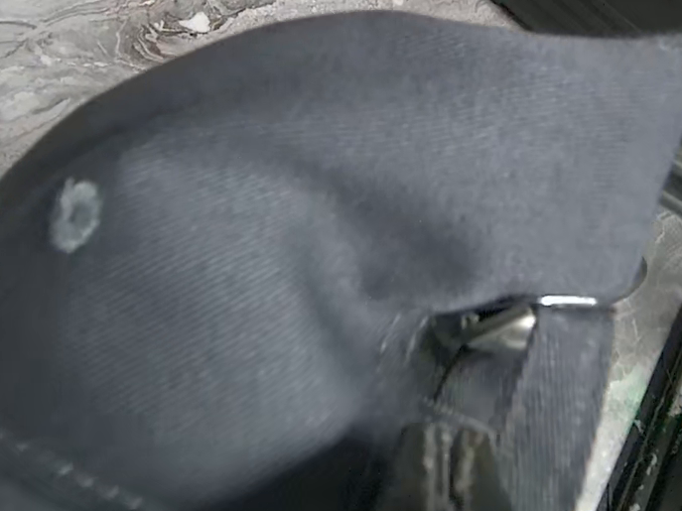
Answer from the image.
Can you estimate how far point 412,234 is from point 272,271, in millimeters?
They're about 20 millimeters apart.
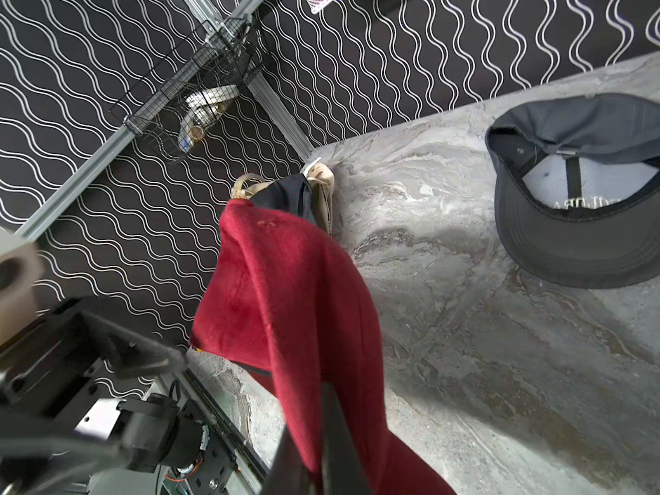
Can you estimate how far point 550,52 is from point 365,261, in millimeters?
They're about 455 millimeters apart.
